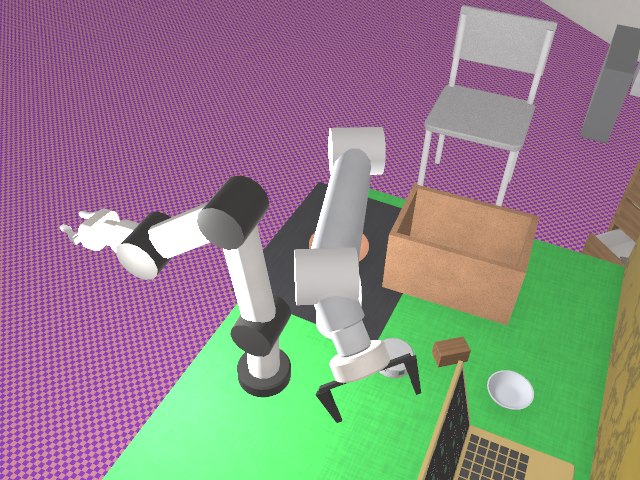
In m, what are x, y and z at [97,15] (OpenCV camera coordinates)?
(-1.644, -1.659, 4.643)

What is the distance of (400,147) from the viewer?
3.48 metres

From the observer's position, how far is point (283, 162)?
131.94 inches

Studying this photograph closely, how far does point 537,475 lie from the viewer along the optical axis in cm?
115.5

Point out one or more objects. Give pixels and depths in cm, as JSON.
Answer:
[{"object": "bowl", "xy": [510, 390], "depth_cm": 129.7}]

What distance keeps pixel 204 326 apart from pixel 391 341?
4.387ft

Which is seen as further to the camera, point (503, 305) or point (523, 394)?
point (503, 305)

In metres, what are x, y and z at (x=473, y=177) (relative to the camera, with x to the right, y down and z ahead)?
(0.805, -0.328, 3.293)

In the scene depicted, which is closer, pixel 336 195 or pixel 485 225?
pixel 336 195

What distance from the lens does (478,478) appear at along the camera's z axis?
1147mm

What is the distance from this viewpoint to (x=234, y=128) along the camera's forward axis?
358.0 centimetres

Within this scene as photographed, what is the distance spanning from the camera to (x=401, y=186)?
10.572 ft

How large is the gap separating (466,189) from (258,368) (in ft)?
7.27

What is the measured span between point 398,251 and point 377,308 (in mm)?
147

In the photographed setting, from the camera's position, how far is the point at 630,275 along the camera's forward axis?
146.0 cm

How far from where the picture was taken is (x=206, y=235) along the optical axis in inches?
40.19

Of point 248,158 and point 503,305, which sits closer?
point 503,305

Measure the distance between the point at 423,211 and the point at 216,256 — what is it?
1.46 metres
